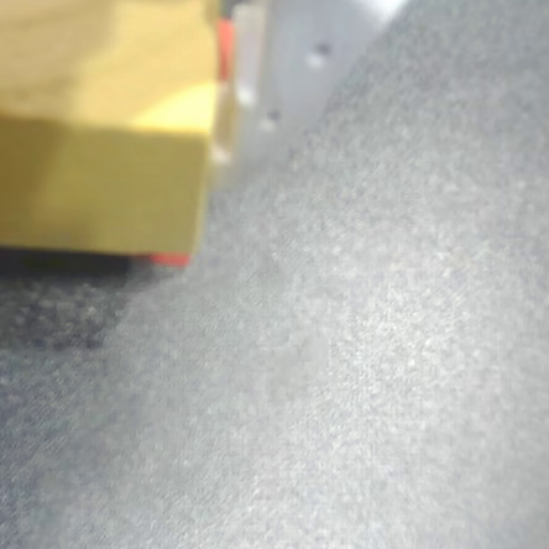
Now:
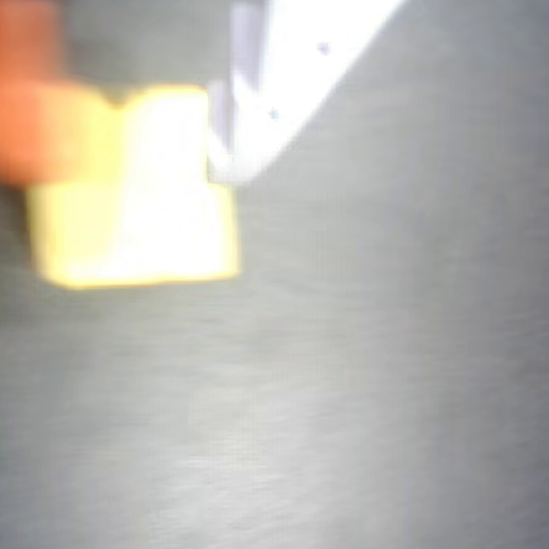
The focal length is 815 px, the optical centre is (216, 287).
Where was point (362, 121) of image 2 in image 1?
[386, 339]
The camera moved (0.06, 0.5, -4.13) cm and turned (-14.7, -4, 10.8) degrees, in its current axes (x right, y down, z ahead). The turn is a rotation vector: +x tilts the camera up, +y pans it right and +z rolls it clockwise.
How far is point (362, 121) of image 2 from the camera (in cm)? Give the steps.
Same point in image 1: (386, 339)
Lens distortion: small
Without the rotation = (386, 339) rotated by (14.7, 4, -10.8) degrees = (438, 88)
Shift in x = 438 - 362 = 76 px
Pixels from centre = 438 - 216 = 222 px
Depth = (focal length · move right - pixels from centre · move ahead) / shift = (815 · 0.06 - 222 · (-4.13)) / 76 = (48.9 - (-916.86)) / 76 = 965.76 / 76 = 12.7 cm
